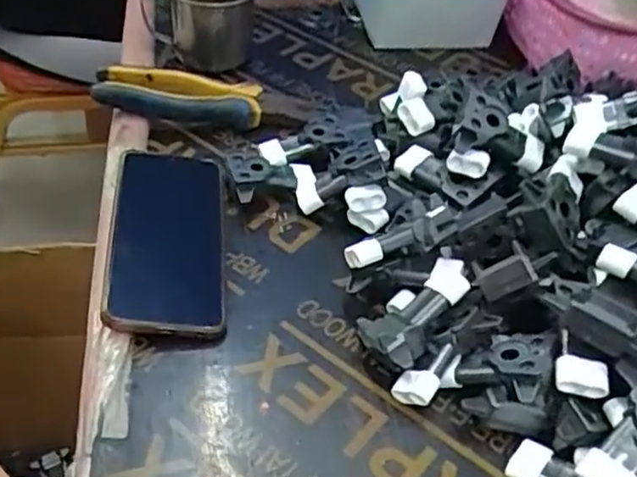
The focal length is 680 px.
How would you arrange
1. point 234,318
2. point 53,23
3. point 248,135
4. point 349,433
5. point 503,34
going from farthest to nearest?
1. point 53,23
2. point 503,34
3. point 248,135
4. point 234,318
5. point 349,433

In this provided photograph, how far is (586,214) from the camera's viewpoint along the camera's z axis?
46.0 cm

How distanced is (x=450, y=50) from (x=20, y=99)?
71.5cm

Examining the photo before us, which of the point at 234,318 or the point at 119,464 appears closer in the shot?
the point at 119,464

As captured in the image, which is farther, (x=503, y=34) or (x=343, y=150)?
(x=503, y=34)

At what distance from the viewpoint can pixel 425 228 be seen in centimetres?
42.6

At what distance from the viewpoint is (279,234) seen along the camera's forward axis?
48.7 cm

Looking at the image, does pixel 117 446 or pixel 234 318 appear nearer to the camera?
pixel 117 446

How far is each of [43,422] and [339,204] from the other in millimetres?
589

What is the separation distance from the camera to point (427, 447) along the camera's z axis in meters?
0.379

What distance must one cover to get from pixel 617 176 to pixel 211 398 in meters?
0.270

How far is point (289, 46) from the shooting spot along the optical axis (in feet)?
2.174

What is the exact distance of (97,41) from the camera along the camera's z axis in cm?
102.8

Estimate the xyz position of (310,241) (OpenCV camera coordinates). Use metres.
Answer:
(-0.007, 0.003, 0.492)

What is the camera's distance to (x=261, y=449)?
363 millimetres

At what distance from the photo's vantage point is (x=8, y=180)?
1426 millimetres

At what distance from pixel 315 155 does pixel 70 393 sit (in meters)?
0.522

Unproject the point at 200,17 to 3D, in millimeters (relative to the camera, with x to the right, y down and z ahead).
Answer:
(-103, -189, 600)

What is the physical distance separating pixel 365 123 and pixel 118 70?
20.2 cm

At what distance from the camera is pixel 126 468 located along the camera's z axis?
34.4cm

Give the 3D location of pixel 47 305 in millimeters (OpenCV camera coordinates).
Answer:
(-305, 74, 732)

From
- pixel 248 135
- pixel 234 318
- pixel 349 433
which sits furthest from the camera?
pixel 248 135
